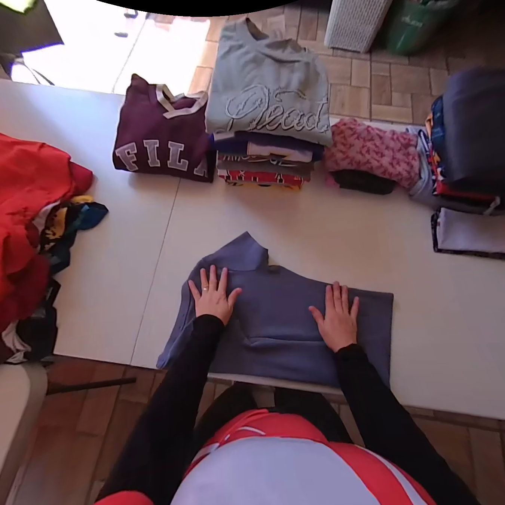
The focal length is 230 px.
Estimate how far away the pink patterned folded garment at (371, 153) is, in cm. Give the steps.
Edge pixels: (325, 149), (419, 170)
True span ≈ 24.4 cm
Apparent span = √((419 - 325)² + (170 - 149)²) = 96 px
Depth = focal length · true span / apparent span = 230 · 24.4 / 96 = 58.5 cm
